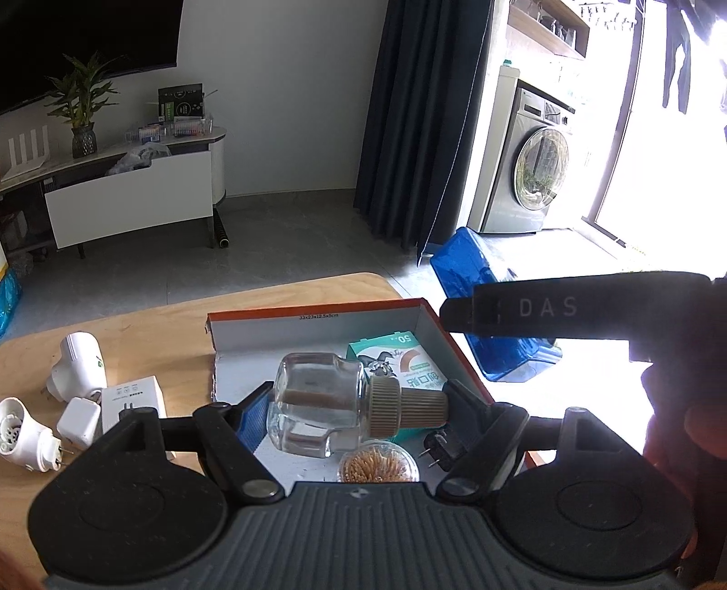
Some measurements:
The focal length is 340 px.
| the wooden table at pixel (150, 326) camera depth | 317 mm |
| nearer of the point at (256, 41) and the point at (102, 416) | the point at (102, 416) |
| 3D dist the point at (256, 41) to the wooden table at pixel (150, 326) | 1242 mm |
